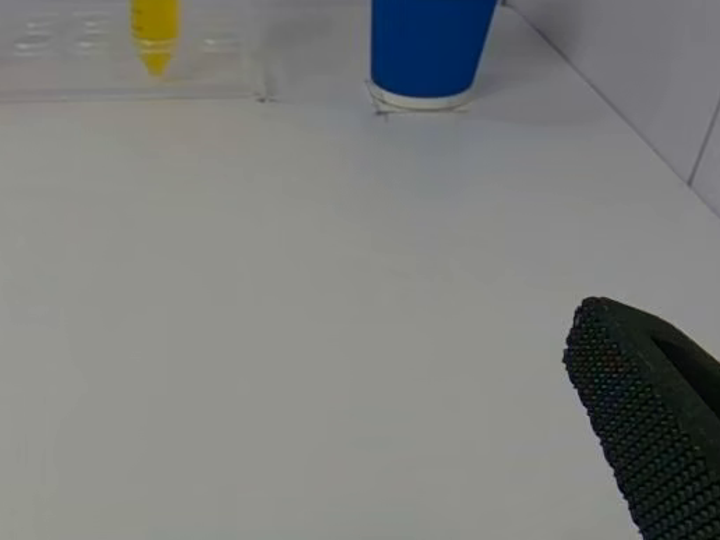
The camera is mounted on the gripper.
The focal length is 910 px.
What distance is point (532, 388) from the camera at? about 13.9 inches
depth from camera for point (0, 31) about 23.4 inches
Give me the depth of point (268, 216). about 17.3 inches
